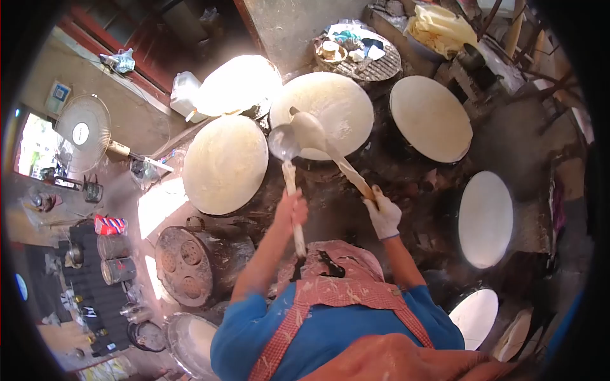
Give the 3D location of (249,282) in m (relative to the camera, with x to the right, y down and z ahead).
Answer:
(-0.118, 0.200, 0.392)

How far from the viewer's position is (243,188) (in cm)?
65.3

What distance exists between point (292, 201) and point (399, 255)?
31.2 centimetres

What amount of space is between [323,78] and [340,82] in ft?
0.230

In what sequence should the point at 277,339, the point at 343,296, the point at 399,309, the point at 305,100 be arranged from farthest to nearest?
the point at 305,100 → the point at 343,296 → the point at 399,309 → the point at 277,339

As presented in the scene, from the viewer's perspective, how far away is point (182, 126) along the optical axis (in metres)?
1.603

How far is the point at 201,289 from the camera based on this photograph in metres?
0.665

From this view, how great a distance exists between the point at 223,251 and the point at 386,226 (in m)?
0.668

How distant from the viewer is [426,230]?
0.836 m

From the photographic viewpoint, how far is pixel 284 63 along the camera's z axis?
4.519 ft

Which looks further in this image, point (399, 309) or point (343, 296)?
point (343, 296)

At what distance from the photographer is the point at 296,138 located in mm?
528

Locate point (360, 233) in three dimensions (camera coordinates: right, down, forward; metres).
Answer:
(0.406, 0.290, 1.306)

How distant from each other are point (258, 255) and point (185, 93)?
1463mm

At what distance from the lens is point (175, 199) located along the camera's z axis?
1.625 meters

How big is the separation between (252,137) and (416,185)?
1030 millimetres

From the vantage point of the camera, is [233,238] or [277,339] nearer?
[277,339]

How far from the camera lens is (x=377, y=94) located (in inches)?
39.82

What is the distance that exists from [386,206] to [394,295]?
25.1cm

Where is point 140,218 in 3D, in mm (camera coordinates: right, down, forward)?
(-1913, 303, 1714)

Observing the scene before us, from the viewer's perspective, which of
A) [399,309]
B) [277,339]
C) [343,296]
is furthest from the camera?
[343,296]

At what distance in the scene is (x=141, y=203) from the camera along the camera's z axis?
170.9cm
